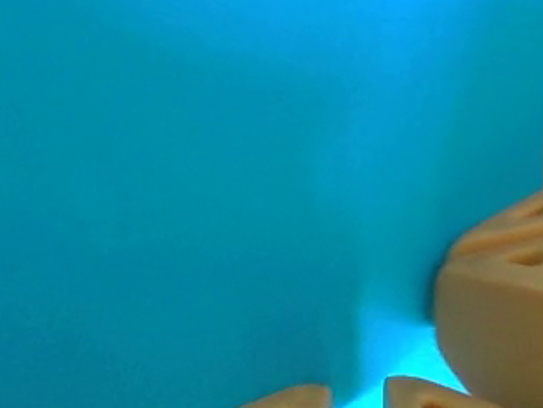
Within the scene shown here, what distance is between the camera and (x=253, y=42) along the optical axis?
7.0 centimetres

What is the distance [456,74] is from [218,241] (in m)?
0.04

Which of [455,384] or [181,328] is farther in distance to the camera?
[455,384]

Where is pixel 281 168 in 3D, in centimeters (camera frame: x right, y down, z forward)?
(0.1, -0.4, 7.7)

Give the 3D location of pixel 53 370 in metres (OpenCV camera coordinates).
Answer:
(-0.021, 0.016, 0.070)

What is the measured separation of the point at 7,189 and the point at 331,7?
37mm

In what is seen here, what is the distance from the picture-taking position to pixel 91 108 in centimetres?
6.4

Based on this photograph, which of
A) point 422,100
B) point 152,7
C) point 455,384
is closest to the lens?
point 152,7

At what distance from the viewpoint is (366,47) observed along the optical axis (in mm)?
77

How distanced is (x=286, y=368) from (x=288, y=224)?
0.067ft

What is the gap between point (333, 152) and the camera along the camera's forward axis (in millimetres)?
80

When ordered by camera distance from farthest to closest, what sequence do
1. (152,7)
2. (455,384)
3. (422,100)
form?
(455,384), (422,100), (152,7)

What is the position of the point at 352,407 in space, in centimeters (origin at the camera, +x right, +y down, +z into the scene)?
(1.2, 2.9, 9.9)

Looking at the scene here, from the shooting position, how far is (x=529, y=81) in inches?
3.57

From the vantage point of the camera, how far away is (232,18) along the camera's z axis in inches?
2.66

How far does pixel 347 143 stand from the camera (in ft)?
0.27

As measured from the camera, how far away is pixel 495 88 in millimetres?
88

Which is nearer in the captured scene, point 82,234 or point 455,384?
point 82,234

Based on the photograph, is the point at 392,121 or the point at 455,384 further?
the point at 455,384

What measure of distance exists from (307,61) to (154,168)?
2.0cm

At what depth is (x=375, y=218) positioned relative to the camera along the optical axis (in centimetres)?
8.7

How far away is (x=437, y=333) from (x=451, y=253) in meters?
0.01

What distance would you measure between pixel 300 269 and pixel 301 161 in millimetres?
14
